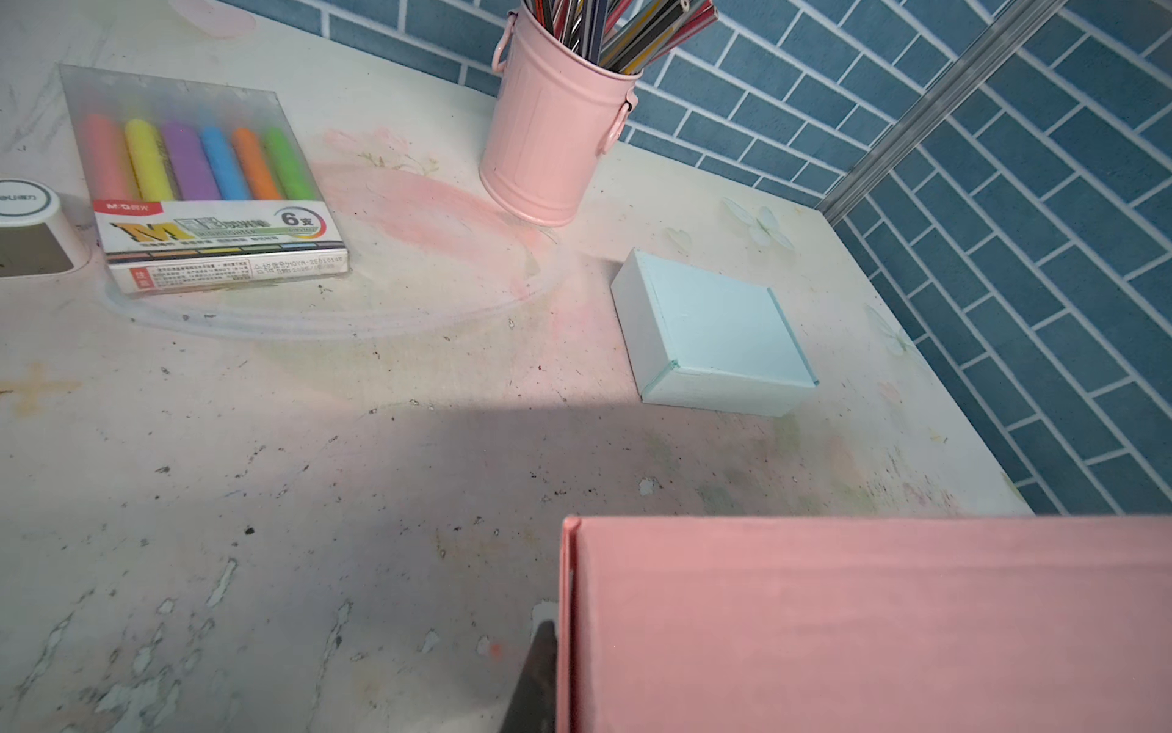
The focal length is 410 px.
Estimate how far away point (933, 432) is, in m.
0.482
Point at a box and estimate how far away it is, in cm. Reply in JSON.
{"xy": [714, 352], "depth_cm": 29.8}
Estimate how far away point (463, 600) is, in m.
0.192
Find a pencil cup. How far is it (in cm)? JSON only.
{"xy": [567, 102], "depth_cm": 28.1}
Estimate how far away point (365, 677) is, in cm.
16.4
